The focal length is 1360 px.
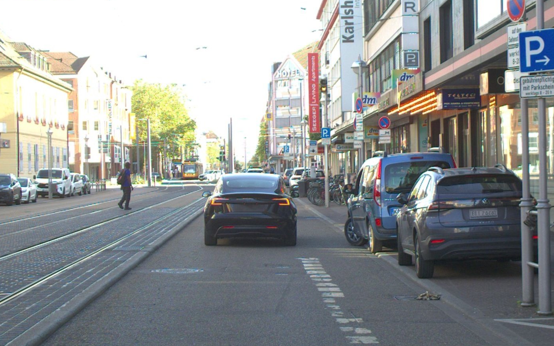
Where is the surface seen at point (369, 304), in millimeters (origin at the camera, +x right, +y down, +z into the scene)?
(1078, 1517, 15739)

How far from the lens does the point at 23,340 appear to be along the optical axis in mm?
11617

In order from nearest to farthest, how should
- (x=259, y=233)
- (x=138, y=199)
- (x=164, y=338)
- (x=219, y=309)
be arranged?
(x=164, y=338)
(x=219, y=309)
(x=259, y=233)
(x=138, y=199)

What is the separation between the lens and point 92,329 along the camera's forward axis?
1319cm

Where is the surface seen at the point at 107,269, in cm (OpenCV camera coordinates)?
(-248, 141, 1981)

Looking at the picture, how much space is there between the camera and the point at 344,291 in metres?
17.4

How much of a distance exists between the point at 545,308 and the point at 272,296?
371 cm

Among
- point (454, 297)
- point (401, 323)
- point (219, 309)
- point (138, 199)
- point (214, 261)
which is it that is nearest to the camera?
point (401, 323)

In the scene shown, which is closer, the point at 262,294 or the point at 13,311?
the point at 13,311

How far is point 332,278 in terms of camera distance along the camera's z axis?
19498mm

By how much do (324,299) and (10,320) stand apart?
4.38m

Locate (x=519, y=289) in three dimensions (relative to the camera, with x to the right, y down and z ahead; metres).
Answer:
(3.04, 1.45, 17.01)

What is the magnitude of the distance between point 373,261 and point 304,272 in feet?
9.50

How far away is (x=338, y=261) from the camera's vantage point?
23.2 m

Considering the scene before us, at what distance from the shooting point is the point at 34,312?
14057mm

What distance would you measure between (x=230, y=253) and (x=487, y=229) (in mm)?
8328

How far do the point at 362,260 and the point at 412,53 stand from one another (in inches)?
1381

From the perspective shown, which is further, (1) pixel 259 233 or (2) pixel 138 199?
(2) pixel 138 199

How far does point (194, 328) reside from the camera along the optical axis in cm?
1322

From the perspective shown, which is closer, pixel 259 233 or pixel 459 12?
pixel 259 233

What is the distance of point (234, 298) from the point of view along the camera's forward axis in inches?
646

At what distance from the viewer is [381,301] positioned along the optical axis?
16307mm

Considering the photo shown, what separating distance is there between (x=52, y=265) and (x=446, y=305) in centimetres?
741
